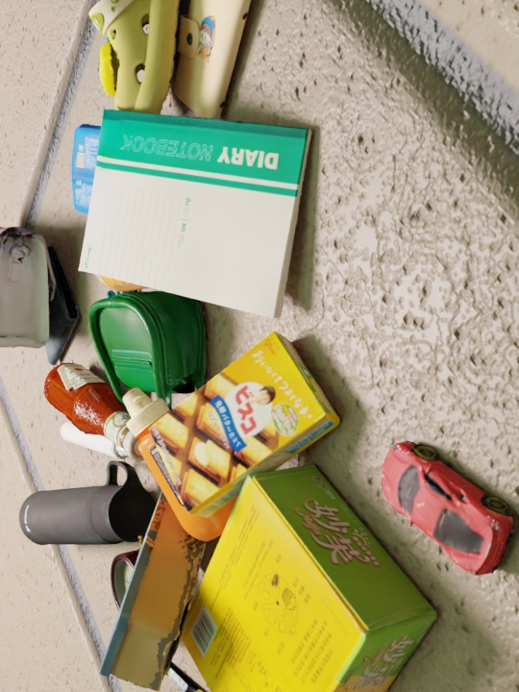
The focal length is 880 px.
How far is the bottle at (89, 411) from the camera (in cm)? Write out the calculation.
Edge pixels: (75, 363), (116, 459)
True span across the view ≈ 11.4 cm
Span in the image = sqrt((116 - 75)^2 + (459 - 363)^2) = 104 px
Distance = focal length * true span / span in the image = 880 * 11.4 / 104 = 96.5 cm
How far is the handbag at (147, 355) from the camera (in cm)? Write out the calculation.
Edge pixels: (91, 337), (207, 337)
True span across the view ≈ 11.3 cm
Span in the image = 207 - 91 = 116 px
Distance = focal length * true span / span in the image = 880 * 11.3 / 116 = 85.7 cm
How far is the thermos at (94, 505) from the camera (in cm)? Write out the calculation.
Edge pixels: (20, 506), (154, 503)
True span across the view ≈ 15.6 cm
Span in the image = sqrt((154 - 20)^2 + (506 - 503)^2) = 134 px
Distance = focal length * true span / span in the image = 880 * 15.6 / 134 = 102.4 cm
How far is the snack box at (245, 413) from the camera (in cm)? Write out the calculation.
Edge pixels: (164, 478), (311, 374)
True span across the view ≈ 14.4 cm
Span in the image = sqrt((311 - 164)^2 + (478 - 374)^2) = 180 px
Distance = focal length * true span / span in the image = 880 * 14.4 / 180 = 70.4 cm
